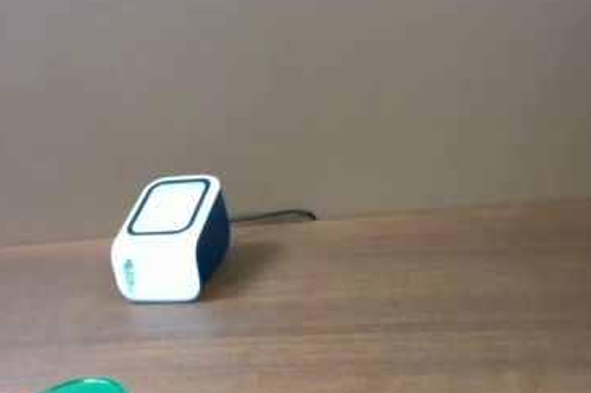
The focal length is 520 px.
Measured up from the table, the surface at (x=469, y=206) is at 0 millimetres.
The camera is 251 millimetres above the table.
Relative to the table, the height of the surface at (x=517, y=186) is 18 millimetres.
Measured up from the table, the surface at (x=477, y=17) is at 202 millimetres.
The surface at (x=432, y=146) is 75 millimetres above the table.
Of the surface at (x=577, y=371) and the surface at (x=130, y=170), the surface at (x=577, y=371) is lower.
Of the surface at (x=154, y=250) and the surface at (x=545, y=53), the surface at (x=154, y=250) is lower.
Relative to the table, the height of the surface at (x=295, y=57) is 186 millimetres.
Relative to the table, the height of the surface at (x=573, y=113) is 96 millimetres.
